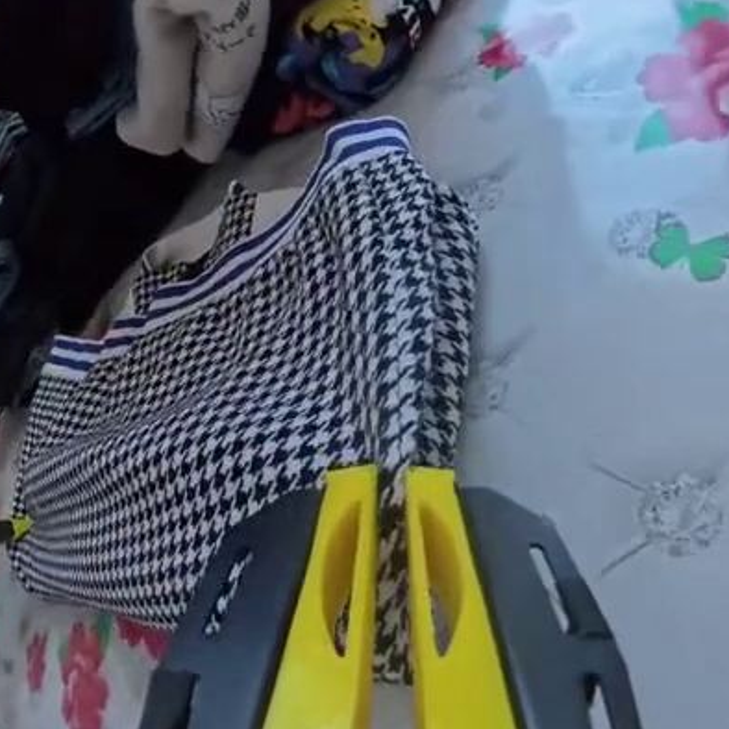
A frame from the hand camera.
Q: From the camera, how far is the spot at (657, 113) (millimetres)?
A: 258 mm
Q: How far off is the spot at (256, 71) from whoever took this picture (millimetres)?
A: 436 mm
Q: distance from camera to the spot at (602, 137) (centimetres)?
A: 27.5 cm
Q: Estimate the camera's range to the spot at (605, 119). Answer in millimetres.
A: 279 mm
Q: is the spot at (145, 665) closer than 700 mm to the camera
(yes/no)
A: yes
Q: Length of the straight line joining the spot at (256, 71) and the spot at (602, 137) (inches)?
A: 12.2 in
